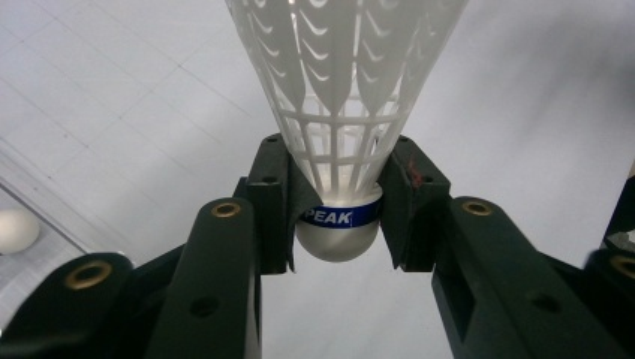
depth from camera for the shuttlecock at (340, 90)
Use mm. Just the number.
69
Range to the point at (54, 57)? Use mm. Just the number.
245
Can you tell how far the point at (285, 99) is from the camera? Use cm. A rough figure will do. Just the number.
7
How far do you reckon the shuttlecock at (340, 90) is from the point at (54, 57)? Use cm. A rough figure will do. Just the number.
28
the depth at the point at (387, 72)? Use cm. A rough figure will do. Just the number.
7
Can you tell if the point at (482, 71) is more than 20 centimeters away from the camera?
yes
